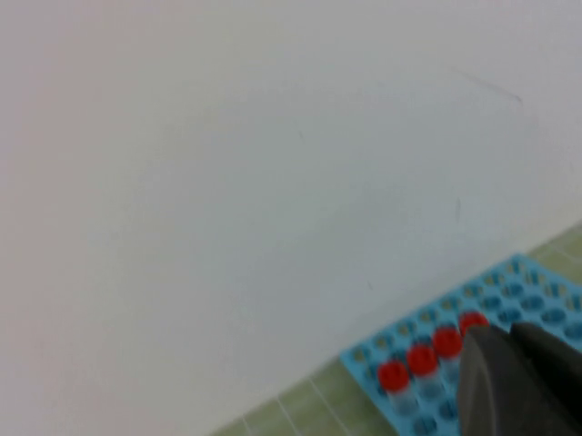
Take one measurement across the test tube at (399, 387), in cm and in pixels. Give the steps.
Real size ≈ 2.6 cm
Opposite edges: (387, 392), (410, 383)
Size in the image = √((410 − 387)² + (392 − 383)²) = 25 px
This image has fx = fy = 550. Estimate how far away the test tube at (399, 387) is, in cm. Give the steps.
Distance from the camera = focal length × real size ÷ size in the image = 550 × 2.6 ÷ 25 = 57.2 cm
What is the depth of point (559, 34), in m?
0.638
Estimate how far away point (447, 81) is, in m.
0.613
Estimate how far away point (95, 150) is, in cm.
51.6
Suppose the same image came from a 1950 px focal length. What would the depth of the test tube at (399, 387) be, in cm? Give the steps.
Distance from the camera = focal length × real size ÷ size in the image = 1950 × 2.6 ÷ 25 = 202.8 cm
